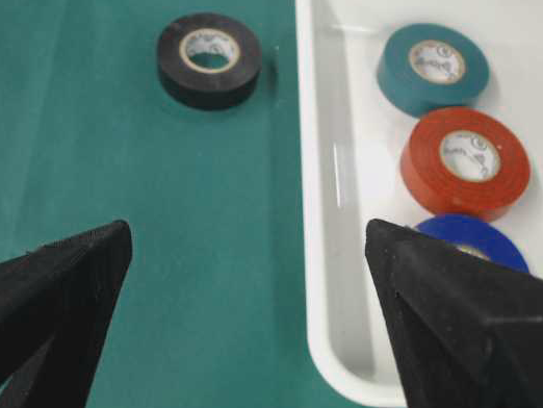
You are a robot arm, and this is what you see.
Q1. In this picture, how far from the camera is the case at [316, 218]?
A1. About 0.339 meters.

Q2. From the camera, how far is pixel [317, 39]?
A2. About 0.439 meters.

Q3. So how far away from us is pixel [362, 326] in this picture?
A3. About 0.356 meters.

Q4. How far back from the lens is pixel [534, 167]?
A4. About 0.428 meters.

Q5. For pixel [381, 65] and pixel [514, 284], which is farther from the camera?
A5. Pixel [381, 65].

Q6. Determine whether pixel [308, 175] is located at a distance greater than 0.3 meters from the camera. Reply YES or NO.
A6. YES.

